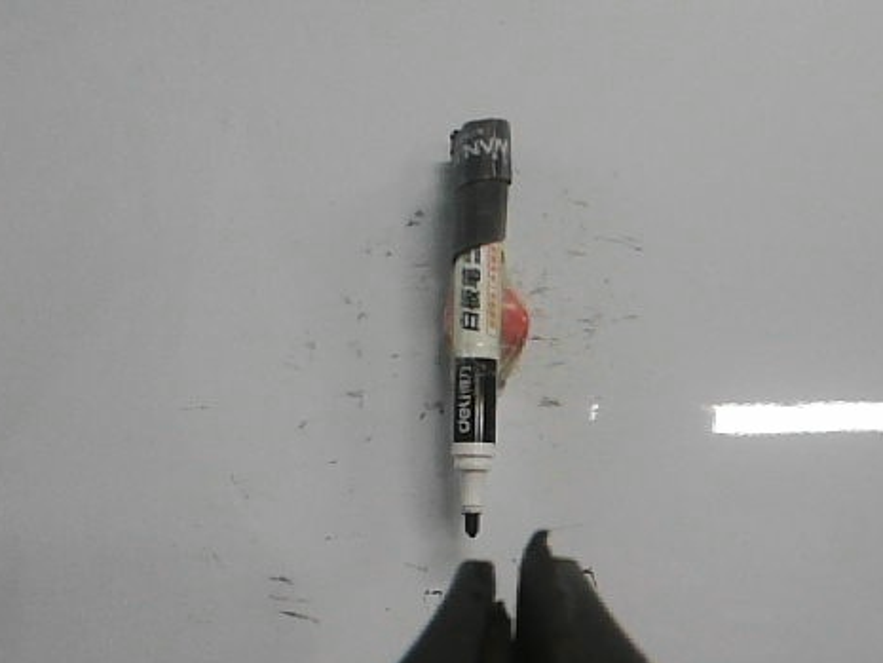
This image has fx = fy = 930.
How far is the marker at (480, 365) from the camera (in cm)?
30.7
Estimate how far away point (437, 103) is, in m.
0.33
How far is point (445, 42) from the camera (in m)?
0.34
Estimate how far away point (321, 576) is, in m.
0.33
